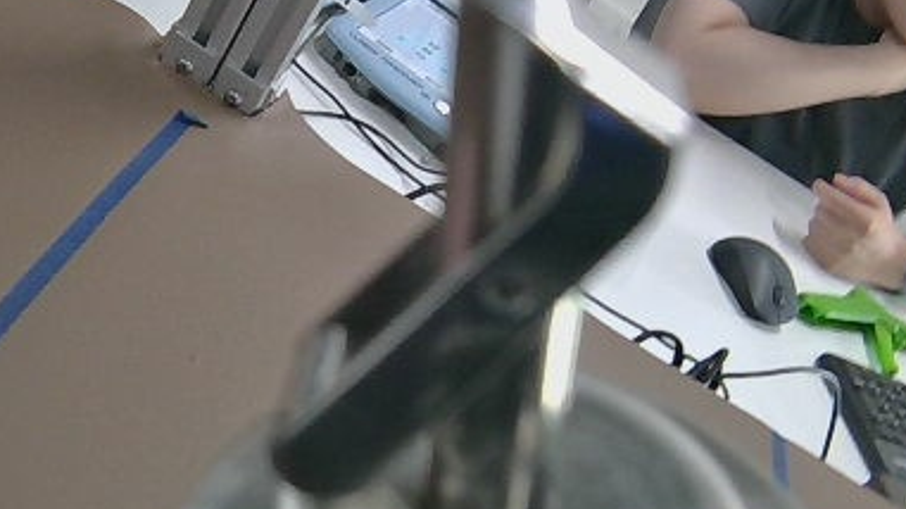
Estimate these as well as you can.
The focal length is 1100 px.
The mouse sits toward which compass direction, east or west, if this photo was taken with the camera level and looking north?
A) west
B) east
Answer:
B)
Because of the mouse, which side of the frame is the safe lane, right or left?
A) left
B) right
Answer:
A)
